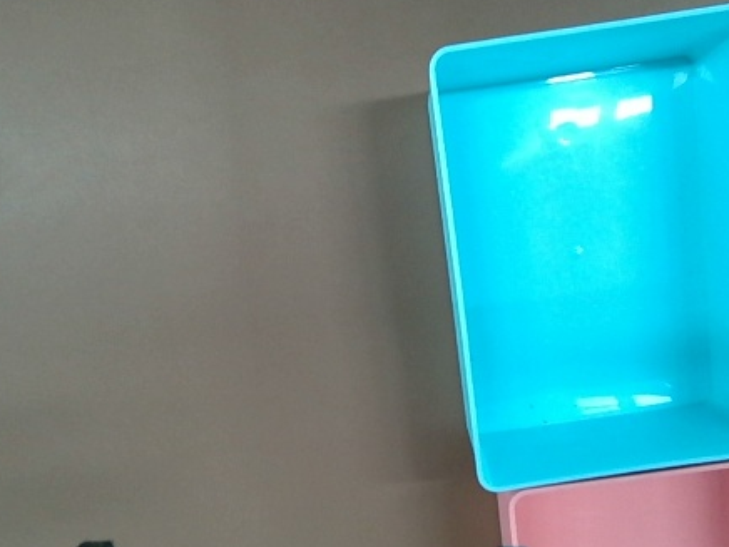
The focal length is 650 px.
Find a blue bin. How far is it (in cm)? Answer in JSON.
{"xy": [611, 156], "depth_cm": 54.3}
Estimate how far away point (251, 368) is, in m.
0.574
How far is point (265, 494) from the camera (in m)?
0.593
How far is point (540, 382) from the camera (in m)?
0.575
